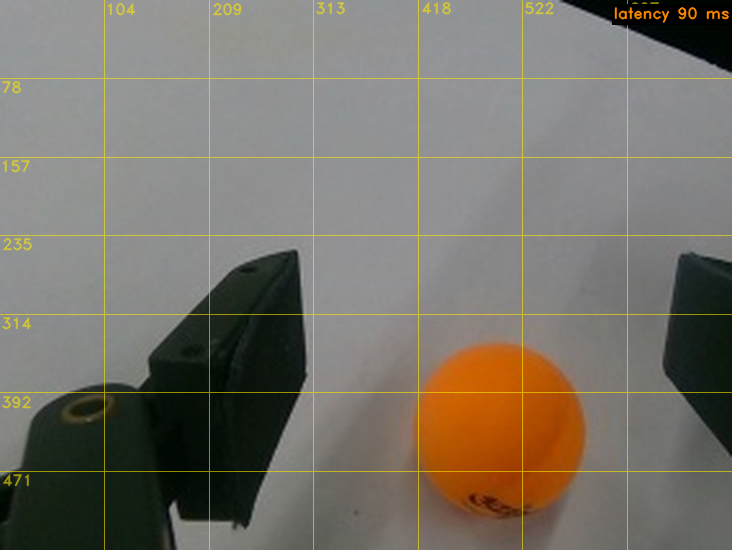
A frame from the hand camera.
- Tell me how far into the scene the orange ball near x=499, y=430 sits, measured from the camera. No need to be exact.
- 4 inches
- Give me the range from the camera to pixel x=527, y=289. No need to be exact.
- 7 inches
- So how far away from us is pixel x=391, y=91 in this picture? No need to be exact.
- 9 inches
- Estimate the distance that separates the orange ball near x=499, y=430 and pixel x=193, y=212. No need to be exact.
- 5 inches
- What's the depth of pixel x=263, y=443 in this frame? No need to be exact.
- 3 inches
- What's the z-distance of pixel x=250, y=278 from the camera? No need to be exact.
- 4 inches
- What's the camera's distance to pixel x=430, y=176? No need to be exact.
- 8 inches
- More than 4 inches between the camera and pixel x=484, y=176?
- Yes
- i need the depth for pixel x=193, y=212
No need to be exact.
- 7 inches
